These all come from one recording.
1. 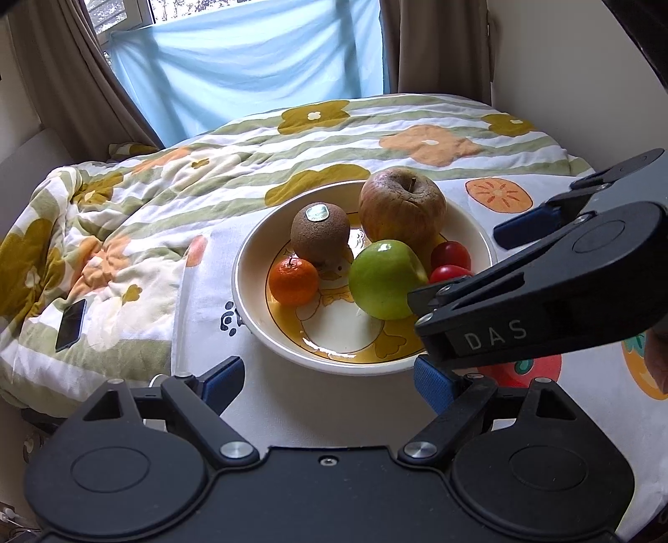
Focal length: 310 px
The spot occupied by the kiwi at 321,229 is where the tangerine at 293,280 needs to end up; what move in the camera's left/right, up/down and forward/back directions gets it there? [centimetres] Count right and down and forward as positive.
[1.9, -4.1, 2.0]
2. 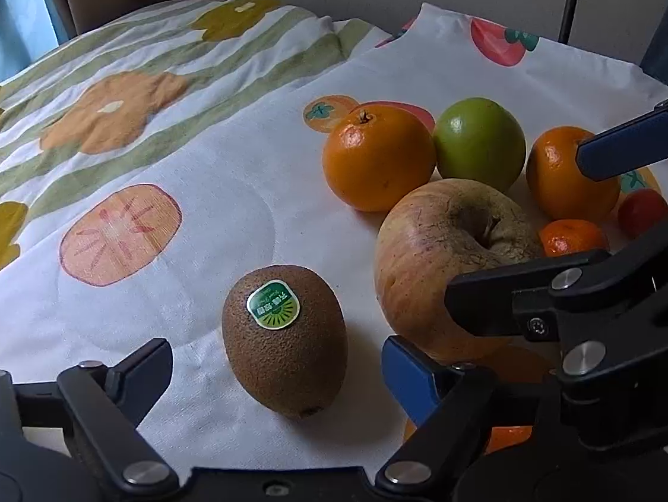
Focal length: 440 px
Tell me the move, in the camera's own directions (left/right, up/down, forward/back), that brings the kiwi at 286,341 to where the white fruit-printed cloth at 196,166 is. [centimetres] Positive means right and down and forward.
[-5.9, -8.8, 14.0]
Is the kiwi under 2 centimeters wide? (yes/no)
No.
